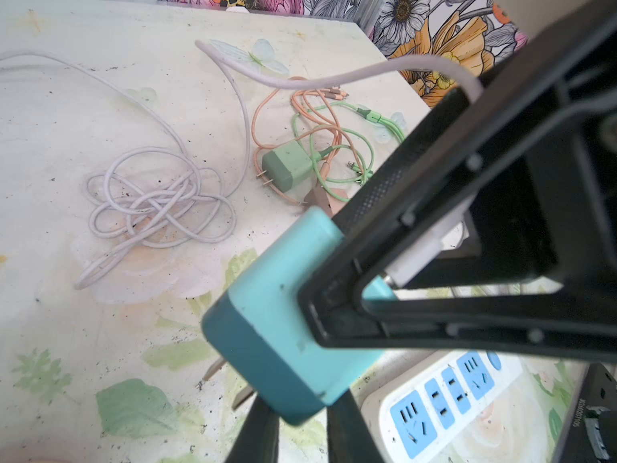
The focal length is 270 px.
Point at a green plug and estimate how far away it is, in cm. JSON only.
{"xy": [284, 169], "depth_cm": 29.1}
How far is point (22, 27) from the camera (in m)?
0.29
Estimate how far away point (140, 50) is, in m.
0.34
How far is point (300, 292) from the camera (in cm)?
6.4
